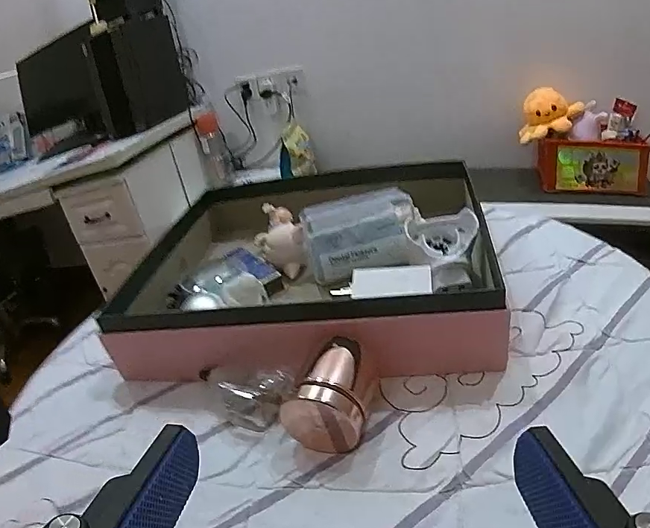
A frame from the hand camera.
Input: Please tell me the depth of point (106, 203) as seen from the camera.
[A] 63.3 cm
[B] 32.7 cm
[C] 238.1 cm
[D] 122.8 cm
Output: D
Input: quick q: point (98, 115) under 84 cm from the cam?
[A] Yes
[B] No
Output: B
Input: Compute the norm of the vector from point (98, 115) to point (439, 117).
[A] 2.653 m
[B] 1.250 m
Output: B
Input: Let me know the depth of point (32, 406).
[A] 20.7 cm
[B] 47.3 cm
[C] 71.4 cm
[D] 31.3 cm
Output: D
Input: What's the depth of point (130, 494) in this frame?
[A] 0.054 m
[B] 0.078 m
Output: B
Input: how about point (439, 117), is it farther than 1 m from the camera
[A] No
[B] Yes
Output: B
